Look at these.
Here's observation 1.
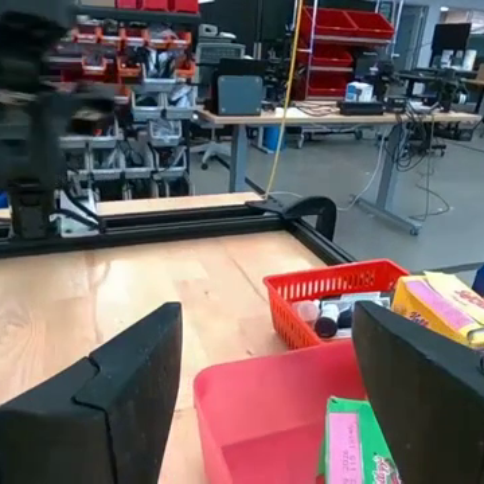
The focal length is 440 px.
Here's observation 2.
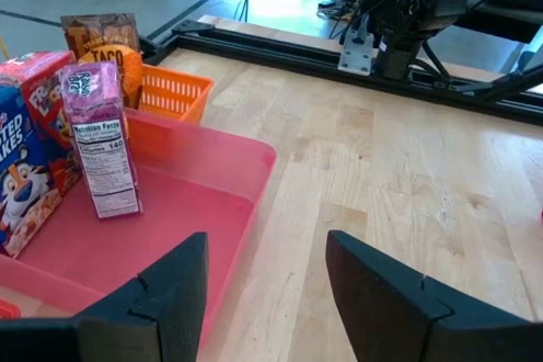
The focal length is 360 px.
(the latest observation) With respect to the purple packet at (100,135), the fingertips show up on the right side of the frame.
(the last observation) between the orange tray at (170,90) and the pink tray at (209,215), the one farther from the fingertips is the orange tray.
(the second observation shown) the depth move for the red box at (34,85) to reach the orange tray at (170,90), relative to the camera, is farther
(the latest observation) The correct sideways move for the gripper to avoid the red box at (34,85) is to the right.
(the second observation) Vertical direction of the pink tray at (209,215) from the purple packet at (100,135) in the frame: down
